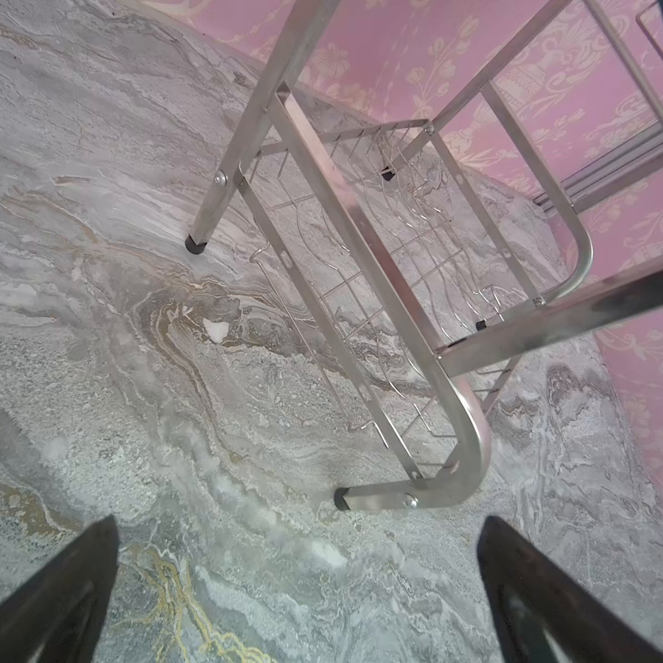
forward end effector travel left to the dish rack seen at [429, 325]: 4.0 inches.
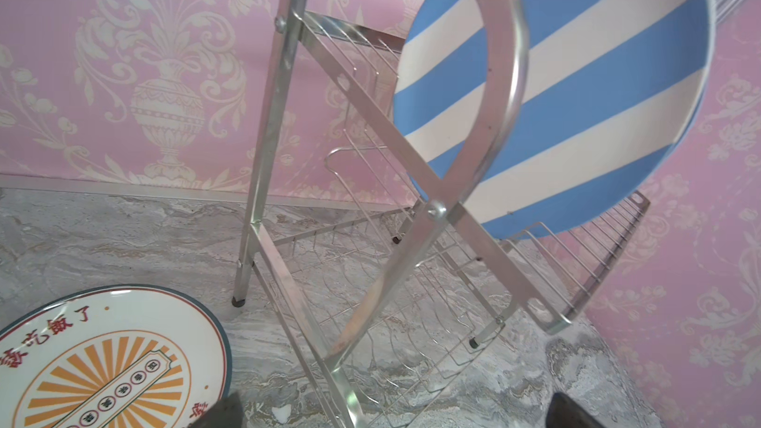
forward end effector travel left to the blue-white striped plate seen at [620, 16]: 5.9 inches.
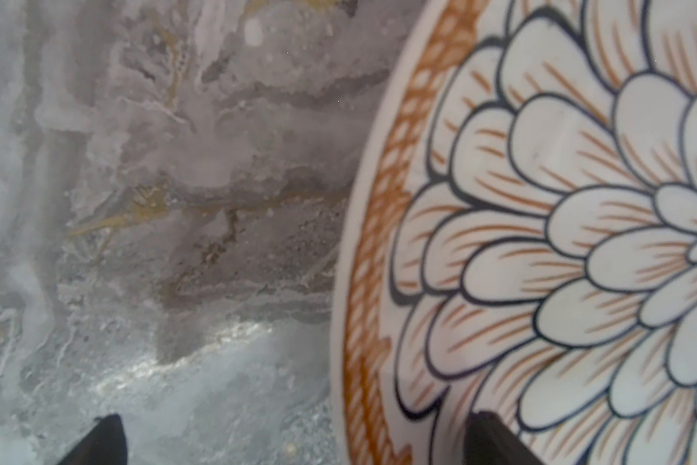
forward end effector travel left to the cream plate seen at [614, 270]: 0.7 inches.
